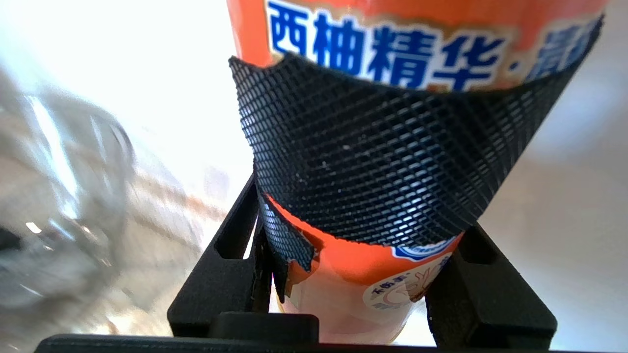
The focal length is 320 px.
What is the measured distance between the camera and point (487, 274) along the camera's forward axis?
0.083m

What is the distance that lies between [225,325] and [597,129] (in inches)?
5.92

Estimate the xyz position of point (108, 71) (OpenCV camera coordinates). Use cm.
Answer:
(-13.5, -7.1, 20.6)

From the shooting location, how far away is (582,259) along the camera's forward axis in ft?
0.517

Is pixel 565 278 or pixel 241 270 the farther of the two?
pixel 565 278

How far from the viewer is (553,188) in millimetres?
144

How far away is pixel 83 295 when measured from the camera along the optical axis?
0.706 ft

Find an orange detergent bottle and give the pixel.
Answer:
(373, 44)

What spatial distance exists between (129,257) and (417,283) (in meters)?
0.234

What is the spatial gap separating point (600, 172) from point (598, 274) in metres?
0.062

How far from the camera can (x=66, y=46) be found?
20.6cm

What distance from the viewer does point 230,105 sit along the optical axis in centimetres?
19.3

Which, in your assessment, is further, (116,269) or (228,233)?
(116,269)

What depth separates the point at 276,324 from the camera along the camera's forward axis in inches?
2.66

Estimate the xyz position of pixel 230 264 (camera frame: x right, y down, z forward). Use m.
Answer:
(-0.023, 0.023, 0.086)

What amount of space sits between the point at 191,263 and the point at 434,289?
7.99 inches

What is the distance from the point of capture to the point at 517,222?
16.2cm

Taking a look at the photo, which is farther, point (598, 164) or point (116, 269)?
point (116, 269)
